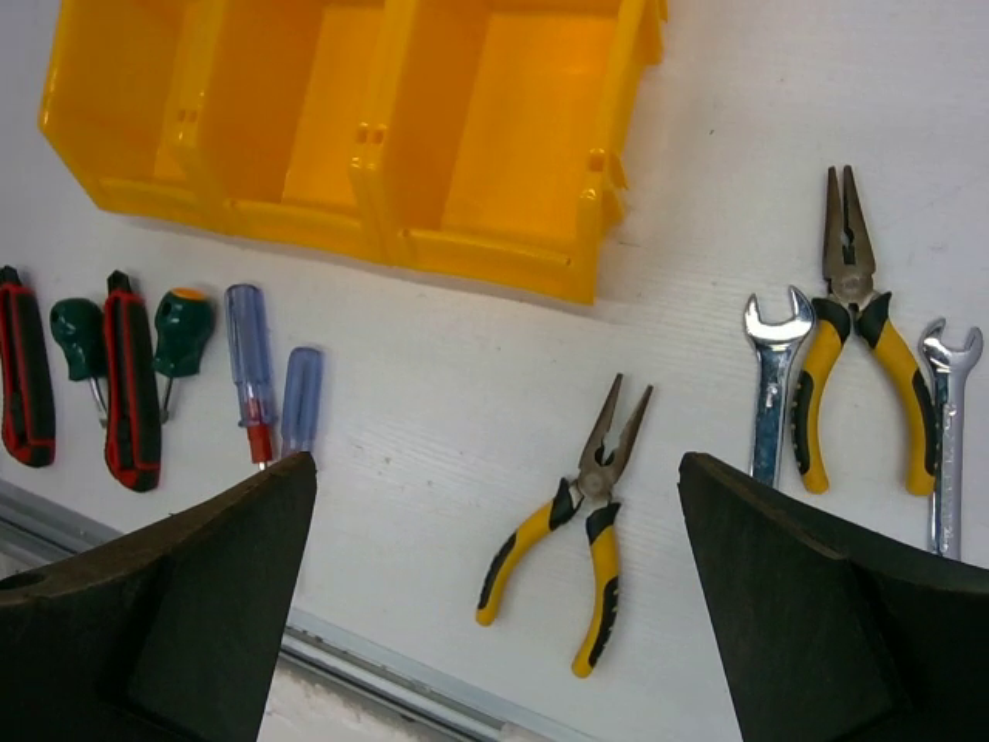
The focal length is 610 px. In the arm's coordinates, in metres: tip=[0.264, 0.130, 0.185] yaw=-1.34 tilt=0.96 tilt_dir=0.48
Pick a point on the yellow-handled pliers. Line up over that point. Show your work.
Yellow-handled pliers: pixel (603, 470)
Where the gripper would land: (614, 441)
Gap right in the picture ≈ -0.006 m
Gap up in the picture ≈ -0.015 m
Picture right, in the arm's axes = (cos(yaw), sin(yaw)) = (cos(-1.34), sin(-1.34)) = (0.229, -0.973)
Picture up, in the arm's axes = (-sin(yaw), cos(yaw)) = (0.973, 0.229)
Move = gap right * picture right + gap up * picture up = -0.006 * (0.229, -0.973) + (-0.015) * (0.973, 0.229) = (-0.016, 0.002) m
Goal = tip + move = (0.264, 0.130) + (-0.016, 0.002) = (0.248, 0.132) m
Length of the move = sqrt((-0.016)^2 + 0.002^2) = 0.016 m
Lined up before the move (within 0.02 m)? 0.016 < 0.02, so yes
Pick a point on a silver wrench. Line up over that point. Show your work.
Silver wrench: pixel (949, 364)
Where the gripper would land: (614, 441)
Gap right in the picture ≈ 0.159 m
Gap up in the picture ≈ 0.037 m
Picture right, in the arm's axes = (cos(yaw), sin(yaw)) = (cos(-1.34), sin(-1.34)) = (0.229, -0.973)
Picture up, in the arm's axes = (-sin(yaw), cos(yaw)) = (0.973, 0.229)
Move = gap right * picture right + gap up * picture up = 0.159 * (0.229, -0.973) + 0.037 * (0.973, 0.229) = (0.072, -0.146) m
Goal = tip + move = (0.264, 0.130) + (0.072, -0.146) = (0.336, -0.016) m
Length of the move = sqrt(0.072^2 + (-0.146)^2) = 0.163 m
Lined up before the move (within 0.02 m)? 0.163 >= 0.02, so no
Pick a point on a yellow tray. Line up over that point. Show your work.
Yellow tray: pixel (424, 135)
Where the gripper would land: (614, 441)
Gap right in the picture ≈ -0.090 m
Gap up in the picture ≈ 0.164 m
Picture right, in the arm's axes = (cos(yaw), sin(yaw)) = (cos(-1.34), sin(-1.34)) = (0.229, -0.973)
Picture up, in the arm's axes = (-sin(yaw), cos(yaw)) = (0.973, 0.229)
Move = gap right * picture right + gap up * picture up = -0.090 * (0.229, -0.973) + 0.164 * (0.973, 0.229) = (0.139, 0.125) m
Goal = tip + move = (0.264, 0.130) + (0.139, 0.125) = (0.403, 0.255) m
Length of the move = sqrt(0.139^2 + 0.125^2) = 0.187 m
Lined up before the move (within 0.02 m)? 0.187 >= 0.02, so no
